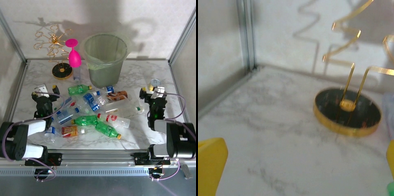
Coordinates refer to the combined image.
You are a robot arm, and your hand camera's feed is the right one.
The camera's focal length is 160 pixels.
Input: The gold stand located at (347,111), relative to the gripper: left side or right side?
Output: right
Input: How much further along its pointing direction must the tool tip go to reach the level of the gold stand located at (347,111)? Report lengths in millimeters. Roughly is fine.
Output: 223
